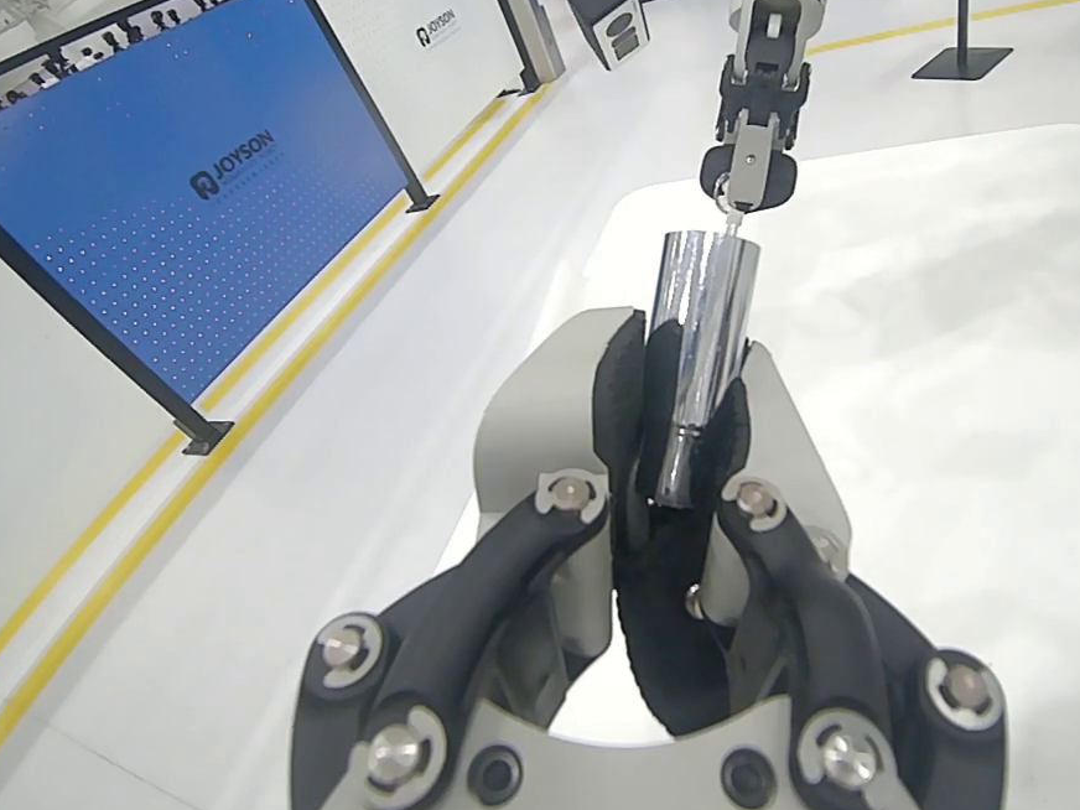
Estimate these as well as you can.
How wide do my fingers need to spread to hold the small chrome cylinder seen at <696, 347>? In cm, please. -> 1.7 cm
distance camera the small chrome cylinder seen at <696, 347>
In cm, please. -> 10.9 cm
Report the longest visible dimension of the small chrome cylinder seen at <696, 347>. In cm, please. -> 5.2 cm
